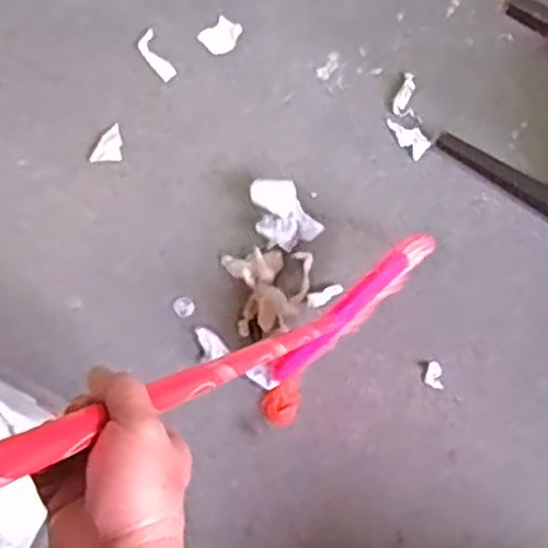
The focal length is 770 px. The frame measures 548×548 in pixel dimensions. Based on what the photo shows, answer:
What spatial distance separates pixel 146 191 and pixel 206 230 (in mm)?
144

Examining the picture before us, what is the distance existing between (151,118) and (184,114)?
0.06 m

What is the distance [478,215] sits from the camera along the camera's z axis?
1472 mm

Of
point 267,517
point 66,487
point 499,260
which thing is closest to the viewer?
point 66,487

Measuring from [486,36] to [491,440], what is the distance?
781 mm

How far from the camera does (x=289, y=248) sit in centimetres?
141.6

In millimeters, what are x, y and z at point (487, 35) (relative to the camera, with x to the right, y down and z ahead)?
(425, -475, 1535)

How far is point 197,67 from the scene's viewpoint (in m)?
1.52

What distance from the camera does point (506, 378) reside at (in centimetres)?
138.1

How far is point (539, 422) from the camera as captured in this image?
53.31 inches

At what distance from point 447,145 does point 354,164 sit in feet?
0.60

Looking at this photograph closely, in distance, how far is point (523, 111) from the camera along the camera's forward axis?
4.989 feet

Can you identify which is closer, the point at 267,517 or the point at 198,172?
the point at 267,517

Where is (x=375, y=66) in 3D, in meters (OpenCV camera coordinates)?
(0.202, -0.414, 1.531)

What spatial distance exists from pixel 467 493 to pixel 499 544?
0.09 meters

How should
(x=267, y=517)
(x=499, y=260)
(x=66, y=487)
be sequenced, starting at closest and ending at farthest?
1. (x=66, y=487)
2. (x=267, y=517)
3. (x=499, y=260)

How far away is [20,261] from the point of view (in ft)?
4.78

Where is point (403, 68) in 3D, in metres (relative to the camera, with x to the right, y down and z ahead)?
(0.258, -0.409, 1.530)

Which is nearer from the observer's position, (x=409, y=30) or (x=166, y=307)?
(x=166, y=307)

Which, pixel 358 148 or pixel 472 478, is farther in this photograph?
pixel 358 148

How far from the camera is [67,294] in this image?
1435 millimetres

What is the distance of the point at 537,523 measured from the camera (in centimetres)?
131.4

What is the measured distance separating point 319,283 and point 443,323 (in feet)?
0.77
